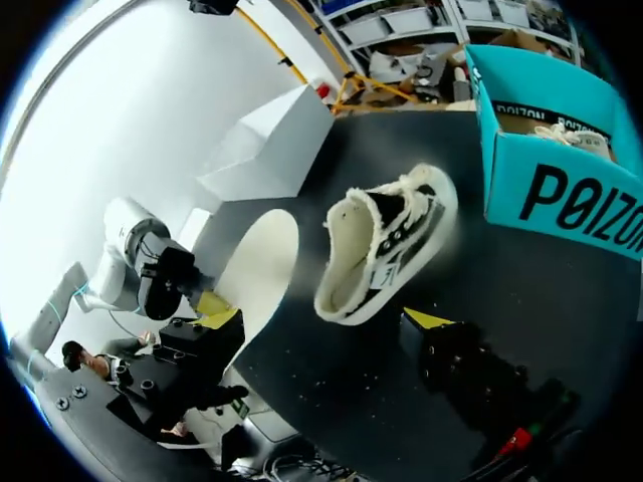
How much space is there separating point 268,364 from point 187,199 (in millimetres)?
1446

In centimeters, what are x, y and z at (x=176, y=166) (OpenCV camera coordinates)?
(-105.0, -52.4, 119.7)

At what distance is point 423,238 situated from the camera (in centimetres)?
23.7

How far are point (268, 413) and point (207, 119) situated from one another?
1989mm

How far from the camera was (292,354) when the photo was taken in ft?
0.995

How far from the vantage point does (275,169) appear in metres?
0.423

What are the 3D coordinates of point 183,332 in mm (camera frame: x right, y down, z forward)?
(-55, 37, 65)

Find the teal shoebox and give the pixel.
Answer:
(562,190)

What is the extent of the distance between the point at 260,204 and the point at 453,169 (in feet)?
1.530

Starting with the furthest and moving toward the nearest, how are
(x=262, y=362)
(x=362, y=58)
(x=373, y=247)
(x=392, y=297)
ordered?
(x=362, y=58) > (x=262, y=362) > (x=392, y=297) > (x=373, y=247)

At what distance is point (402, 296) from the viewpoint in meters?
0.262

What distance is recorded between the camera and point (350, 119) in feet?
1.707

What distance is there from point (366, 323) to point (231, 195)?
55.9 centimetres

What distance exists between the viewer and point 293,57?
64.34 inches

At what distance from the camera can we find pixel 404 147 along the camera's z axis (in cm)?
37.4

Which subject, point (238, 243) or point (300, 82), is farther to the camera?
point (300, 82)

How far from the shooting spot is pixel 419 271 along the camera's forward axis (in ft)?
0.866
